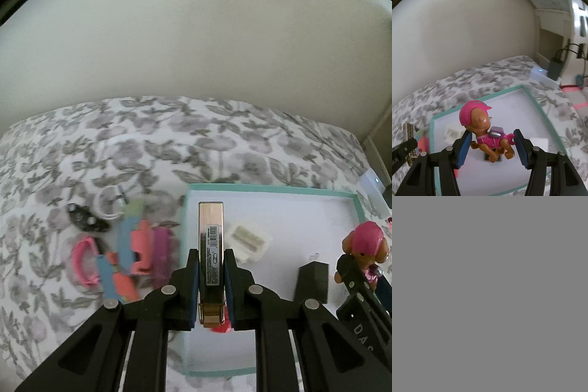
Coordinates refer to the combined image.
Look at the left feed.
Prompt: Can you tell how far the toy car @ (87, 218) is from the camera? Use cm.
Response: Looks like 21.0 cm.

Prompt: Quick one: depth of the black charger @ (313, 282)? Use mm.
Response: 159 mm.

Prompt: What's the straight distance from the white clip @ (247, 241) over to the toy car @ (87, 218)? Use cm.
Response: ~20.1 cm

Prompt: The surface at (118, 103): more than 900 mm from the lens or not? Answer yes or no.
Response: no

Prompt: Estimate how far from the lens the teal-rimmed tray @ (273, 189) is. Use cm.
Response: Around 23.7 cm.

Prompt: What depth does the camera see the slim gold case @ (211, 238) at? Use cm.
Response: The camera is 10.7 cm from the slim gold case @ (211, 238).

